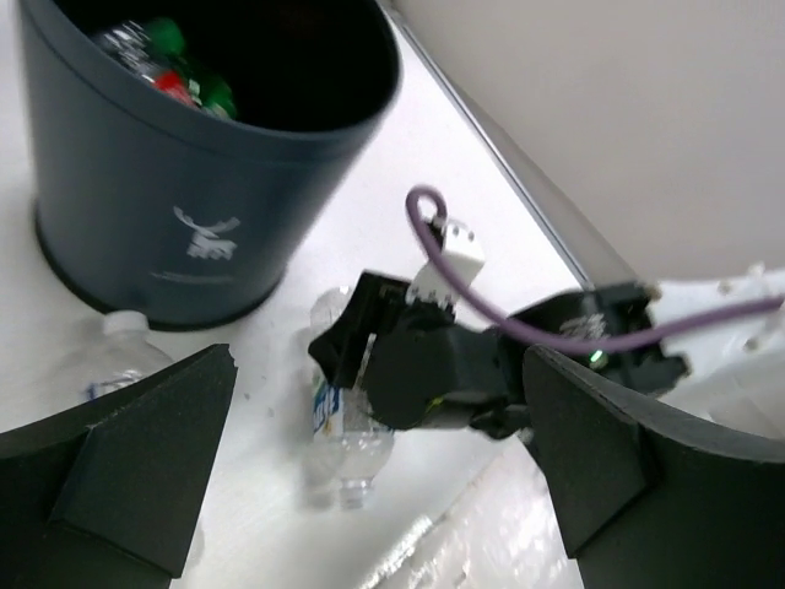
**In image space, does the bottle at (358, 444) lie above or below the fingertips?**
Below.

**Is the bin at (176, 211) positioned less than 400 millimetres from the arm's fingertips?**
Yes.

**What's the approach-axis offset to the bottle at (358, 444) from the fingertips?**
Approx. 80 millimetres.

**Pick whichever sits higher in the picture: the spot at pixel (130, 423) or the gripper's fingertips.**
The gripper's fingertips.

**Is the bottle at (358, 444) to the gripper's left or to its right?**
Left.

